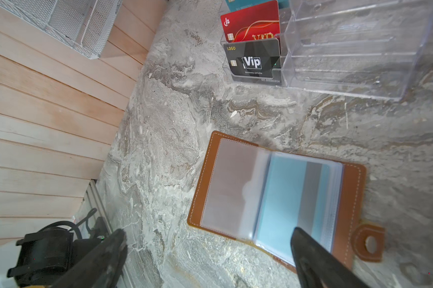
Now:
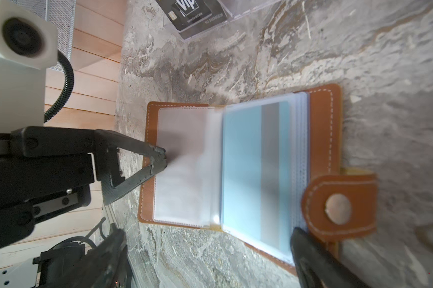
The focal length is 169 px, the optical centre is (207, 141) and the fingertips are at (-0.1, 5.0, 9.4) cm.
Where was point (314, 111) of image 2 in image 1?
[346, 177]
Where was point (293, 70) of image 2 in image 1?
[331, 144]
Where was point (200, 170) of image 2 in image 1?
[245, 194]
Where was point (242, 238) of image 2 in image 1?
[274, 253]
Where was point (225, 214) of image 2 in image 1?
[261, 232]
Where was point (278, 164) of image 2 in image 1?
[314, 206]
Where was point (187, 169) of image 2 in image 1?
[235, 191]
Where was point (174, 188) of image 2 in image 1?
[221, 203]
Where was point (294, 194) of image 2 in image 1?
[324, 228]
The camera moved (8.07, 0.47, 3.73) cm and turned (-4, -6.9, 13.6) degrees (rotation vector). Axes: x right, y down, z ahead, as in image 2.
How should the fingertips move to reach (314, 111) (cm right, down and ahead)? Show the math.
Match in image 1: (346, 177)
Lens distortion: small
Corrected for the turn = (346, 177) rotated by (4, 6.9, -13.6) degrees = (387, 129)
Parallax in x = 387 - 314 = 73 px
Pixels from centre = 387 - 207 = 180 px
Depth = (focal length * move right - pixels from centre * move ahead) / parallax = (169 * 8.07 - 180 * 3.73) / 73 = (1363.83 - 671.4) / 73 = 692.43 / 73 = 9.5 cm
Right of the camera = (x - centre x) * depth / focal length = (314 - 207) * 9.5 / 169 = 6.0 cm
Down from the camera = (y - centre y) * depth / focal length = (111 - 141) * 9.5 / 169 = -1.7 cm
From the fingertips = (right, down, depth) - fingertips = (6.0, -1.7, 9.5) - (-0.1, 5.0, 9.4) = (6.1, -6.7, 0.1) cm
Between the fingers? no
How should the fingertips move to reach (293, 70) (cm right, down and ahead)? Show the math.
Match in image 1: (331, 144)
Lens distortion: small
Corrected for the turn = (331, 144) rotated by (4, 6.9, -13.6) degrees = (362, 97)
Parallax in x = 362 - 293 = 69 px
Pixels from centre = 362 - 207 = 155 px
Depth = (focal length * move right - pixels from centre * move ahead) / parallax = (169 * 8.07 - 155 * 3.73) / 69 = (1363.83 - 578.15) / 69 = 785.68 / 69 = 11.4 cm
Right of the camera ≈ 5.8 cm
Down from the camera ≈ -4.5 cm
From the fingertips = (right, down, depth) - fingertips = (5.8, -4.5, 11.4) - (-0.1, 5.0, 9.4) = (5.9, -9.5, 2.0) cm
Between the fingers? no
